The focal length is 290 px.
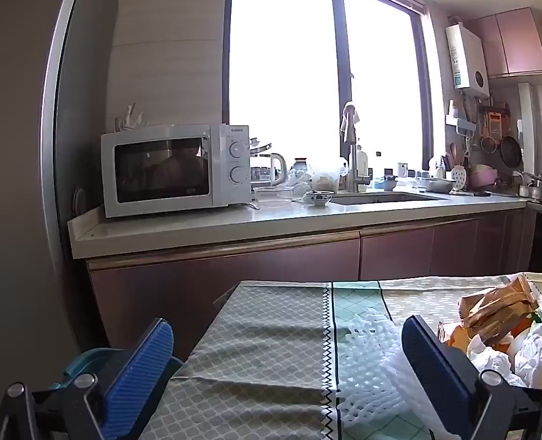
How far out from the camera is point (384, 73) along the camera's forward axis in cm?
158.1

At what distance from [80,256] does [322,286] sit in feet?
1.741

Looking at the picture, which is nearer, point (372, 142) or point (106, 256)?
point (106, 256)

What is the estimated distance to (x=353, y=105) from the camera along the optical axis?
1.131 metres

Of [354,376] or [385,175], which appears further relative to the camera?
[385,175]

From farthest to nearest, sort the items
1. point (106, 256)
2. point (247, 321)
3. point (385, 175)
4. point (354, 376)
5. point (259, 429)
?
1. point (385, 175)
2. point (106, 256)
3. point (247, 321)
4. point (354, 376)
5. point (259, 429)

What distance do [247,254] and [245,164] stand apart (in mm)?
315

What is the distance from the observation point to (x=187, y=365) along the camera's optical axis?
0.284m

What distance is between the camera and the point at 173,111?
1.101 m

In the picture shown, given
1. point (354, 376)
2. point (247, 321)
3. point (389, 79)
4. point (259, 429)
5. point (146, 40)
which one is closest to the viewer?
point (259, 429)

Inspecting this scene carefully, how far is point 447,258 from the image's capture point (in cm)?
96.7

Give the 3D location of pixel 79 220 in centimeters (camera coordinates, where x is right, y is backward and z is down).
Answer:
(-46.4, -58.1, -0.6)

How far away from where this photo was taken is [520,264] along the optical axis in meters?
1.287

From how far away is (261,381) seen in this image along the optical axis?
0.853ft

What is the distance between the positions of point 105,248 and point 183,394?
45.1cm

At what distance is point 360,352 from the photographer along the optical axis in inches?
11.78

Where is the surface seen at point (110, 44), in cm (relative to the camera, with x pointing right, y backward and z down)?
(-68.9, -90.3, -75.3)

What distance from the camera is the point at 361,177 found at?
136.1cm

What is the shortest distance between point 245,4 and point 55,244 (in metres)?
1.450

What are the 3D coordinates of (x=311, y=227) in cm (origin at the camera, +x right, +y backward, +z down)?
(10.4, -73.6, 2.0)

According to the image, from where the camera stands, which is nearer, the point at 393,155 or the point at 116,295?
the point at 116,295

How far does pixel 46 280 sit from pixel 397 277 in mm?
984

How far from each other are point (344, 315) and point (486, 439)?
14.80 inches
